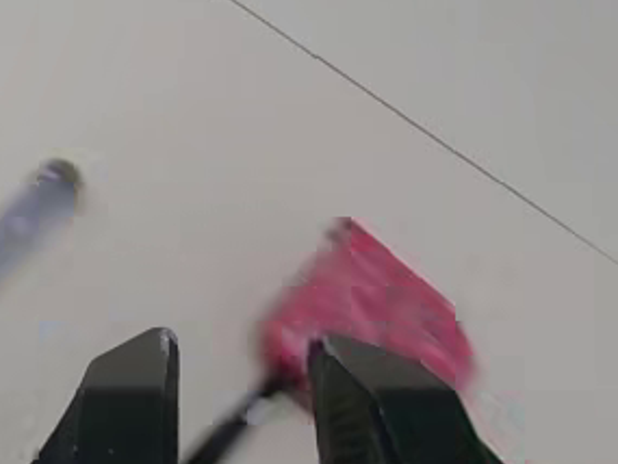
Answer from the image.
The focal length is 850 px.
- Work out how far the surface at (259, 228) is from the tape measure @ (374, 317). No need to be exact. Use a full sentence.
- The tape measure @ (374, 317) lies at a distance from the surface at (259, 228) of about 50 millimeters.
- Work out how far the surface at (501, 293) is from the surface at (356, 317). No need to be exact. Use a full sentence.
- The surface at (356, 317) lies at a distance from the surface at (501, 293) of about 75 millimeters.
- Work out how far the surface at (259, 57) is from the surface at (567, 267). No need to be exact. Use a full sentence.
- The surface at (567, 267) lies at a distance from the surface at (259, 57) of about 136 millimeters.
